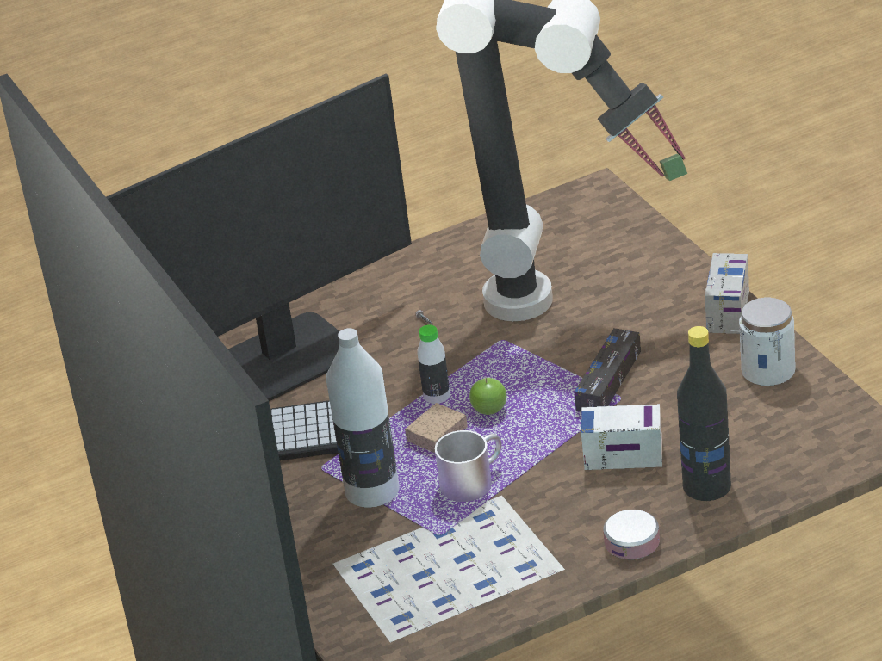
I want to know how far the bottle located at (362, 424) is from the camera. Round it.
13 ft
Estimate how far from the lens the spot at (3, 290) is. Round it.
21 ft
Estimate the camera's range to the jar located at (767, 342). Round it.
14 ft
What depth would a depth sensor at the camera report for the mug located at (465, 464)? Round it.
13 ft
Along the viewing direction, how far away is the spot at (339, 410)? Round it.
13 ft
